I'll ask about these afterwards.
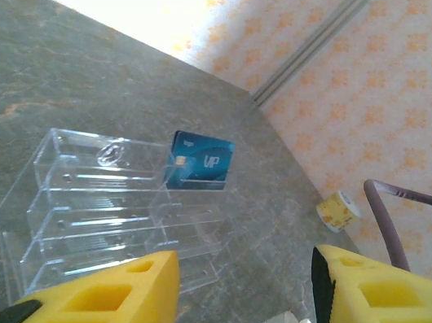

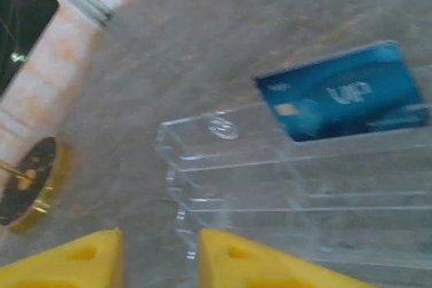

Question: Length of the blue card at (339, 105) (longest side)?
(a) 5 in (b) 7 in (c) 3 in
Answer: (c)

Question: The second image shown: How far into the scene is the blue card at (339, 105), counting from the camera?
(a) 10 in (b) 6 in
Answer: (a)

